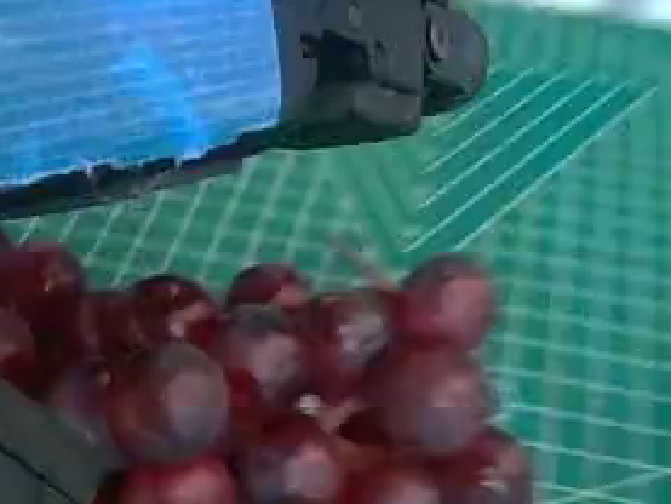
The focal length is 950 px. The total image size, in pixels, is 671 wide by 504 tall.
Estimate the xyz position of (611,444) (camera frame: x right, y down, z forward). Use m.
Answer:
(0.057, 0.040, 0.196)

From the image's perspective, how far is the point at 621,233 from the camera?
0.247 metres

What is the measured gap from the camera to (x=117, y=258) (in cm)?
23.1

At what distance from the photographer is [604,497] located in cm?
18.6

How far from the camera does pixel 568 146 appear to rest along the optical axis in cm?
27.5

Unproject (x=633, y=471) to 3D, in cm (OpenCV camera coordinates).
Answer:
(6.0, 4.4, 19.1)

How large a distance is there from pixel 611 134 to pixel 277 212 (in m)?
0.102

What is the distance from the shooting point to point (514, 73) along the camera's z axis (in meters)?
0.303

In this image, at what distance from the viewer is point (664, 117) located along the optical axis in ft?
0.943

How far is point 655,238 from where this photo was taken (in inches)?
9.66

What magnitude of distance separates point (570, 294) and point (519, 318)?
0.016 metres

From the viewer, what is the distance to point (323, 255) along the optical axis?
9.28 inches

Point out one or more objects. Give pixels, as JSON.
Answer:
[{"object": "grapes", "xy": [301, 451]}]
